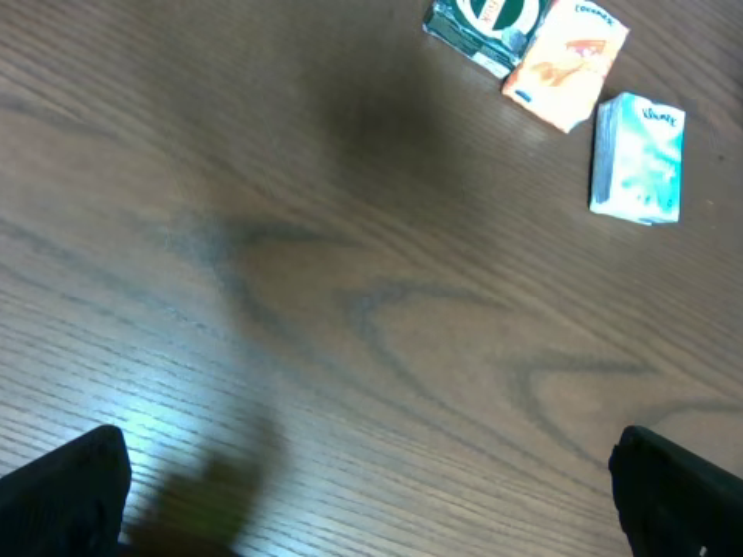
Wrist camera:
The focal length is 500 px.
**From the fingertips, how far forward (along the gripper axis) is the snack bag at (556, 79)? Tell me briefly.**
Approximately 25.3 centimeters.

**gripper to the mint-green packet at (483, 25): go left or go right? Tell me briefly.**
My answer: right.

**Figure out if the end effector must move up or down in its own image frame to point at the mint-green packet at (483, 25). Answer in a sentence.**
That's a move up.

**Tell me the distance from the viewpoint to the mint-green packet at (483, 25). Answer in a sentence.**
Its depth is about 29.0 centimeters.

**What move in the plane normal to the approach direction makes the tool tip face the snack bag at (556, 79) head-on? Reply in plain English.**
Needs 11.5 centimeters to the right and 4.8 centimeters up to point at the snack bag at (556, 79).

